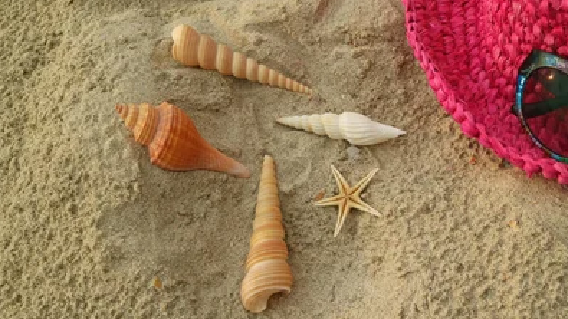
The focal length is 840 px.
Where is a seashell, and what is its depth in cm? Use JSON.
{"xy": [266, 246], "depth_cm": 40.5}
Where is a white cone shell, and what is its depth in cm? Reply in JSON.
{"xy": [344, 127], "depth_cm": 44.3}
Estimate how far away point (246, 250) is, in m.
0.42
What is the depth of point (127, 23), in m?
0.47
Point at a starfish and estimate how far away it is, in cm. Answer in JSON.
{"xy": [348, 197], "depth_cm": 43.0}
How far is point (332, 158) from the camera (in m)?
0.45
